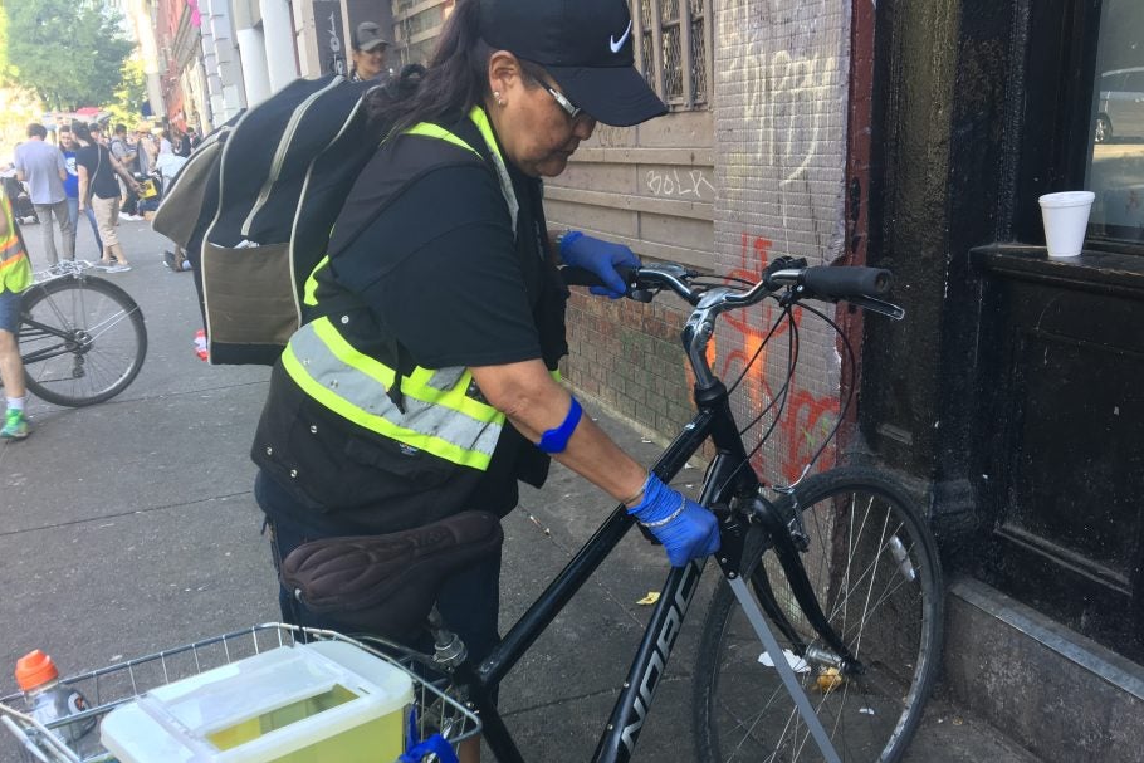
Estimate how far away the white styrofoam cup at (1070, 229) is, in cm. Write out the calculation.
Edge pixels: (1066, 190), (1066, 259)
Real size ≈ 16.9 cm
Apparent size = 259 - 190 = 69 px
Focal length ≈ 1110 px
Depth = focal length × real size / apparent size = 1110 × 16.9 / 69 = 271.9 cm
